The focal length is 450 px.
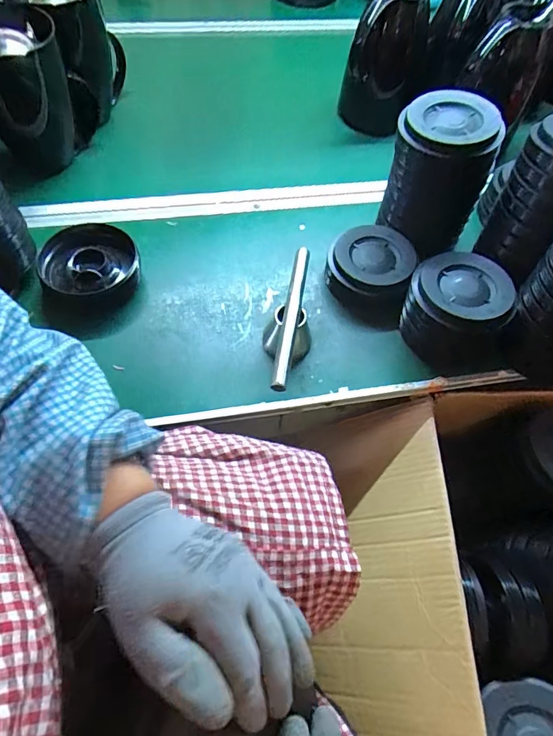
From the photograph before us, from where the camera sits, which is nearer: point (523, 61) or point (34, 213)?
point (34, 213)

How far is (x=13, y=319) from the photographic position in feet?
1.023

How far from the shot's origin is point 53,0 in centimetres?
63.0

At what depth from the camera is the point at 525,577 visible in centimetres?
52.6

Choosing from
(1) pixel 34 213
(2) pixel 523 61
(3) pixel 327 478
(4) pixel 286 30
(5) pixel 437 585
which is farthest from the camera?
(4) pixel 286 30

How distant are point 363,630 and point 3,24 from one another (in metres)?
0.864

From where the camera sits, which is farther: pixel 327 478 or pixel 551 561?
pixel 551 561

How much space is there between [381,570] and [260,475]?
0.763 feet

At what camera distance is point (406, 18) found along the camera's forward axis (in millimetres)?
724

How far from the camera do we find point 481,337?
59.3cm

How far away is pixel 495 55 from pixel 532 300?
425 mm

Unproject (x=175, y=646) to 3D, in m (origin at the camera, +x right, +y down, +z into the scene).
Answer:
(-0.052, 0.143, 0.230)

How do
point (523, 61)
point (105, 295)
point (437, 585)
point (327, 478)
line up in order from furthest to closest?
1. point (523, 61)
2. point (105, 295)
3. point (437, 585)
4. point (327, 478)

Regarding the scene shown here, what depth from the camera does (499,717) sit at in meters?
0.451

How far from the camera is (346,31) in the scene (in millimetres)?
1015

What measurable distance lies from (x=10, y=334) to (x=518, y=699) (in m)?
0.578

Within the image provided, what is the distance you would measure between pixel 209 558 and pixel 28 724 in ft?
0.346

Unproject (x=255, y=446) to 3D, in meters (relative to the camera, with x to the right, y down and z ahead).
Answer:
(-0.020, 0.075, 0.431)

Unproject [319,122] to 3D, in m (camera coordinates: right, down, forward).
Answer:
(0.123, -0.708, 1.291)

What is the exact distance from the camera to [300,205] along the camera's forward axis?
2.317ft

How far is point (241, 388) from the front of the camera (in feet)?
1.775

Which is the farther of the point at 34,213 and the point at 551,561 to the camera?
the point at 34,213

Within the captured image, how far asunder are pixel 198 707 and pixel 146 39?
3.512 ft
